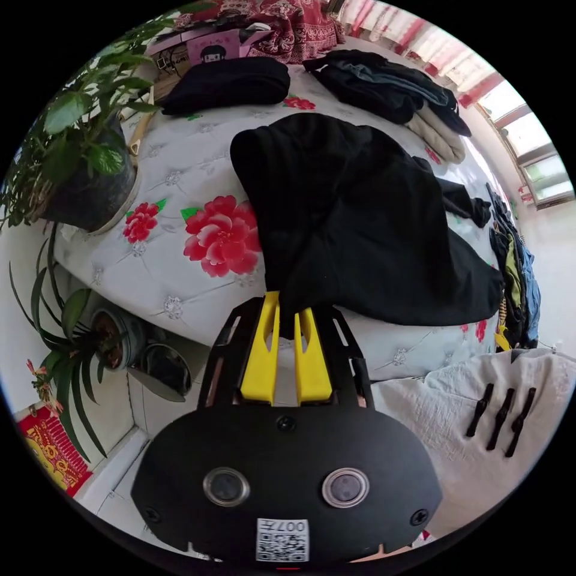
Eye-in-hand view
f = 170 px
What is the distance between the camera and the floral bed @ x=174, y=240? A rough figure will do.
19 cm or so.
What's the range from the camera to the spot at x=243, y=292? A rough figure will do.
Roughly 20 cm.
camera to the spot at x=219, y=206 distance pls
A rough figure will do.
Roughly 20 cm from the viewpoint.
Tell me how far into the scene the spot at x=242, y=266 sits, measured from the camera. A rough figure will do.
About 20 cm.
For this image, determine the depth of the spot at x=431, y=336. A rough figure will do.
It's about 24 cm away.
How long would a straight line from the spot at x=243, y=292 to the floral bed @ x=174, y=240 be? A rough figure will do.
Roughly 12 cm in a straight line.
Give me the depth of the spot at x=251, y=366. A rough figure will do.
Its depth is about 7 cm.
